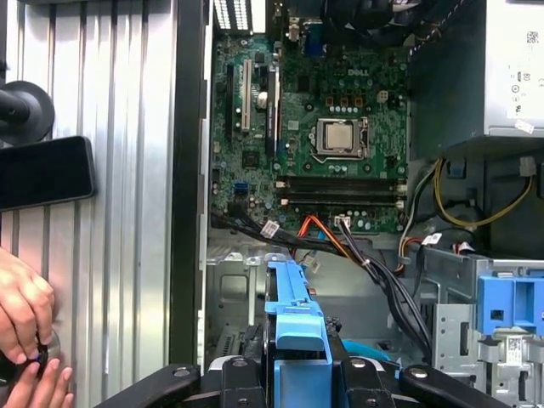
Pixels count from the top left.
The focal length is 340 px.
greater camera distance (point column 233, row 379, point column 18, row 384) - Point column 18, row 384.
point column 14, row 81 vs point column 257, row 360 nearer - Point column 257, row 360.
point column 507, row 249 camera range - 0.382 metres.
